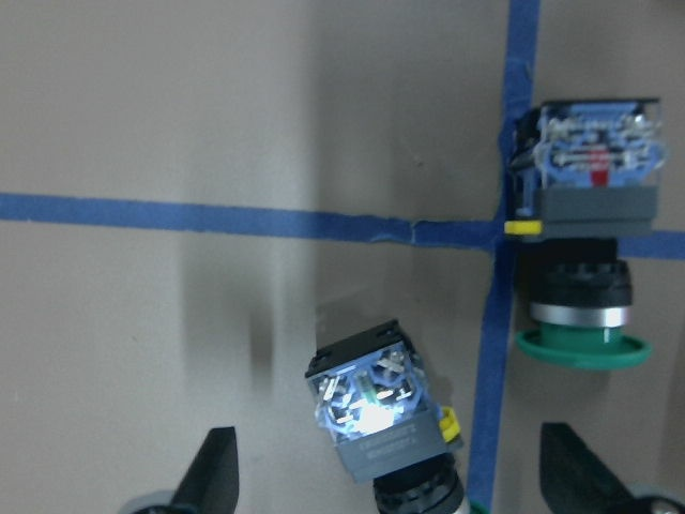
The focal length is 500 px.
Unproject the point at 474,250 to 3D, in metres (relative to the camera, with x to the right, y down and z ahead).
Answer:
(0.045, -0.003, 0.173)

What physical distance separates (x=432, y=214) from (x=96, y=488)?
0.165m

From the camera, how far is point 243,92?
16.9 centimetres

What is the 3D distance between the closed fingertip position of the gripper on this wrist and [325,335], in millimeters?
40

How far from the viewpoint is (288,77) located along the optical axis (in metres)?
0.168

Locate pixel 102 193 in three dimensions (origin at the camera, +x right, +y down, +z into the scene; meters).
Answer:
(-0.086, -0.023, 0.175)

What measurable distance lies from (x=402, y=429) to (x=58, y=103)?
0.521 ft

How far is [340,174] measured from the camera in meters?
0.171

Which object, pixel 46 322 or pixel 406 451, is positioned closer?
pixel 406 451

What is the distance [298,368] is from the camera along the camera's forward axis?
7.14 inches

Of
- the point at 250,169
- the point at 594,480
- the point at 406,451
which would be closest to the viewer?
the point at 594,480

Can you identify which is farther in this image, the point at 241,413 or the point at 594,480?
the point at 241,413

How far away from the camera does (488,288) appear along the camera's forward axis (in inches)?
6.89

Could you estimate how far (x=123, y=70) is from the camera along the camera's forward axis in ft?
0.555

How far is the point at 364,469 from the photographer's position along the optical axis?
0.502 feet

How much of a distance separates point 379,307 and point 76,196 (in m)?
0.114

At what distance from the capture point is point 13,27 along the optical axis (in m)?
0.168

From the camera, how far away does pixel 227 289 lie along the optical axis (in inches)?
7.01

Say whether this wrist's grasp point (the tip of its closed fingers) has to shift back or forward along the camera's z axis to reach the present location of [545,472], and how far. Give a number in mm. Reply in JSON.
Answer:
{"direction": "back", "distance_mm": 19}

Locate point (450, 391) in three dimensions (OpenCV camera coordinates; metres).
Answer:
(0.038, 0.048, 0.181)

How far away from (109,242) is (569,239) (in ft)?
0.509

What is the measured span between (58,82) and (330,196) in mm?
101

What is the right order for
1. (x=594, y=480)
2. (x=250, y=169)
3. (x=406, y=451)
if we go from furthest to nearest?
1. (x=250, y=169)
2. (x=406, y=451)
3. (x=594, y=480)

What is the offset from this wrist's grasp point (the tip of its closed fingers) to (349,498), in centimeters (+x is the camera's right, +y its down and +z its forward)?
(-1.1, 3.3, 2.7)

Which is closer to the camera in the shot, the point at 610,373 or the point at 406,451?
the point at 406,451

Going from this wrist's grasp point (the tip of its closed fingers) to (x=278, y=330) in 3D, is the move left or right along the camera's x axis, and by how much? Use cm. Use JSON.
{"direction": "left", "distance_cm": 3.7}

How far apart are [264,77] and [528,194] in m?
0.094
